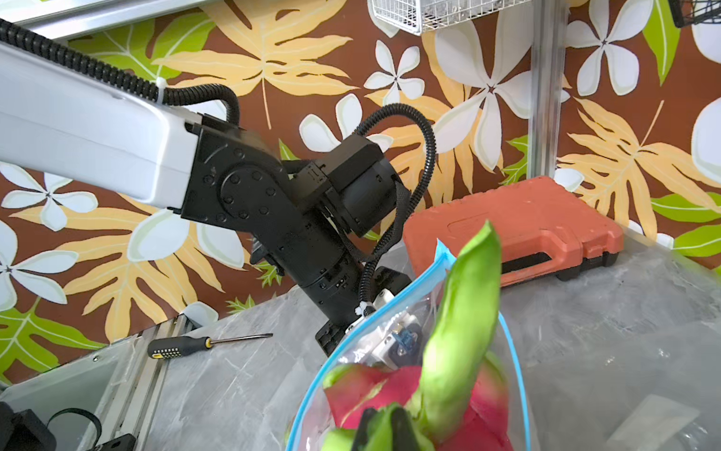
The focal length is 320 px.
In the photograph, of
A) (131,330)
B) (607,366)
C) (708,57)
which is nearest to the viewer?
(607,366)

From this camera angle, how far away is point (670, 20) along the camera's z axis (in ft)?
1.197

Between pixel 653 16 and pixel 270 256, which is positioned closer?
pixel 270 256

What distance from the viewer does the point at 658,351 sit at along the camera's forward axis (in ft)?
1.007

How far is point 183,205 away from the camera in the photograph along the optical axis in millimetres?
223

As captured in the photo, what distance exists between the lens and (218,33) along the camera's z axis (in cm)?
42.9

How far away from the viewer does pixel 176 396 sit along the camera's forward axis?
1.448 ft

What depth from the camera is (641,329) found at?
1.089 feet

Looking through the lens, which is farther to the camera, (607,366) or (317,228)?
(607,366)

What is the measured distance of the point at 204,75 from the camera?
44.4 cm

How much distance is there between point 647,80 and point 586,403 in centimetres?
39.6

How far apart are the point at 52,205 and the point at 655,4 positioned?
812 mm

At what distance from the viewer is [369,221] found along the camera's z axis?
28.6 cm

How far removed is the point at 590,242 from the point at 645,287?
0.083 meters

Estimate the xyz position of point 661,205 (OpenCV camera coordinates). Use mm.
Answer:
(435, -27, 433)

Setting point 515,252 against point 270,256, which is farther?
point 515,252

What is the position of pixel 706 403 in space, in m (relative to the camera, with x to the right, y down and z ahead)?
(0.315, 0.151, 0.259)

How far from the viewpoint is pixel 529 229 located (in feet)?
1.405

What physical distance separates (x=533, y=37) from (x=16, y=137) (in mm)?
641

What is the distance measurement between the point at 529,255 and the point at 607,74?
281 mm

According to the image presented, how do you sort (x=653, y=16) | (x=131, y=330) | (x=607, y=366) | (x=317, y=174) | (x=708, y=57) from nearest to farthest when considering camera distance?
1. (x=317, y=174)
2. (x=607, y=366)
3. (x=708, y=57)
4. (x=653, y=16)
5. (x=131, y=330)

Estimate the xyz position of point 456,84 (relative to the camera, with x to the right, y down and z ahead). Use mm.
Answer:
(162, -218, 536)

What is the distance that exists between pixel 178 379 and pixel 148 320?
0.162 metres
